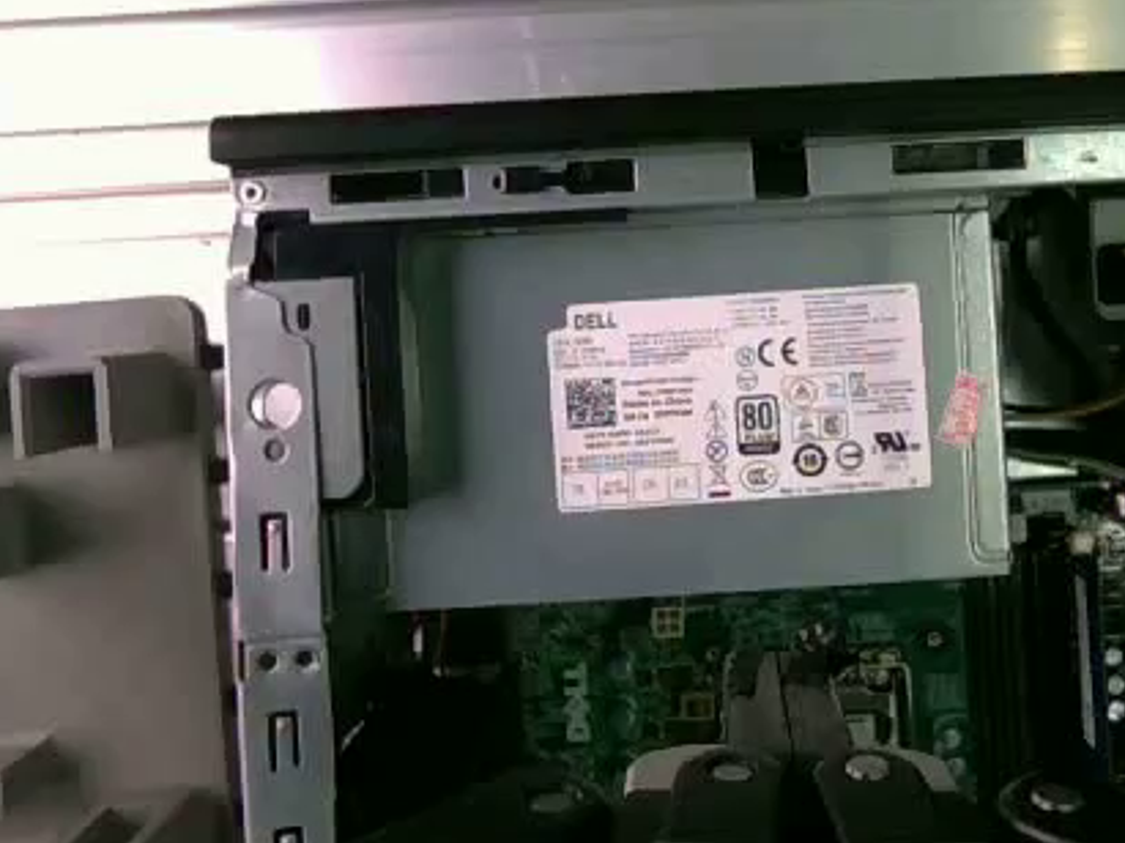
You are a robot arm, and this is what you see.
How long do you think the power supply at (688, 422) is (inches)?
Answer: Best guess, 4.5 inches.
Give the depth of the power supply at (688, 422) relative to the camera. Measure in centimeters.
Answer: The depth is 22.4 centimeters.
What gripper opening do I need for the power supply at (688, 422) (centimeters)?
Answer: That'd be about 7.7 centimeters.
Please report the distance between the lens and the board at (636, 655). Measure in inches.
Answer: 14.3 inches.
